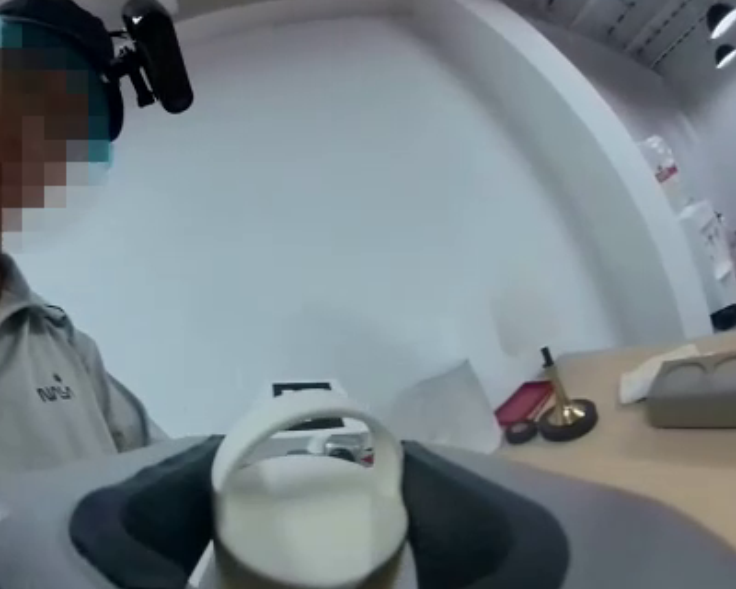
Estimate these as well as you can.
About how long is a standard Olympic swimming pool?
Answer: 50 metres
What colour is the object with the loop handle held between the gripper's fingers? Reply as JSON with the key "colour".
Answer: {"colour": "white"}
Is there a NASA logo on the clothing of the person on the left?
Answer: Yes, the person's clothing has a NASA logo on it.
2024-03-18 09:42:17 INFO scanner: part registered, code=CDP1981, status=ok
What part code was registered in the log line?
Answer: The registered part code is CDP1981.
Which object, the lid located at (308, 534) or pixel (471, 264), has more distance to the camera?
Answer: pixel (471, 264)
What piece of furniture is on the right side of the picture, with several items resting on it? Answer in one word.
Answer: Table
